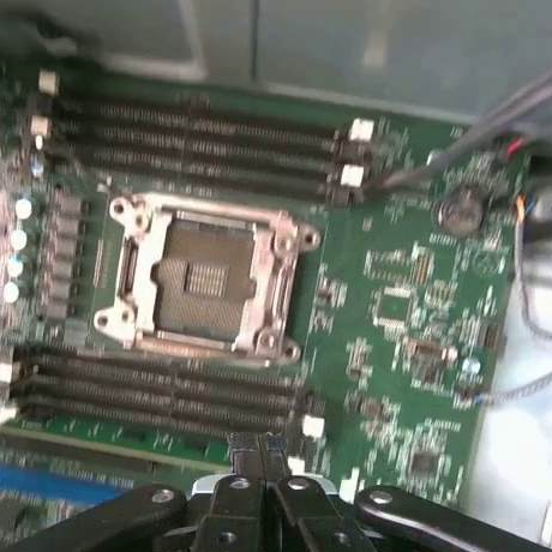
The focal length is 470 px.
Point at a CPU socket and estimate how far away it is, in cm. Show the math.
Location: (207, 269)
Opposite edges: (118, 267), (291, 292)
Size in pixels = √((291 - 118)² + (292 - 267)²) = 175 px
True size ≈ 8.4 cm
Distance = focal length · true size / size in pixels = 470 · 8.4 / 175 = 22.6 cm
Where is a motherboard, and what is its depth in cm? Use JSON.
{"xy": [163, 267], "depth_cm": 23.0}
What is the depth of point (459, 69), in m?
0.173
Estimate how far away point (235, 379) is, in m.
0.232
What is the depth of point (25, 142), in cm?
23.2
